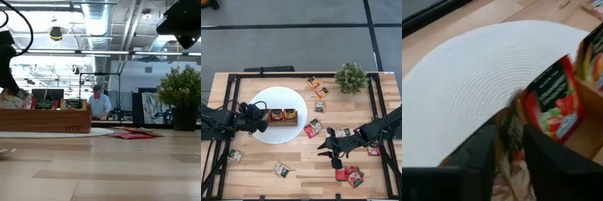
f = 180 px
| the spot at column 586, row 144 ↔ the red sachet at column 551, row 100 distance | 7.1 cm |
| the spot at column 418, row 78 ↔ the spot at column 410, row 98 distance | 3.5 cm |
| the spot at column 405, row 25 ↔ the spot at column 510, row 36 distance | 18.4 cm |
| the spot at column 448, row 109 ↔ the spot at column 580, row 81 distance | 15.7 cm |
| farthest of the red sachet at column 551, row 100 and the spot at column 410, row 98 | the spot at column 410, row 98 |
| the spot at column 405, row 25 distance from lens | 30.6 cm |
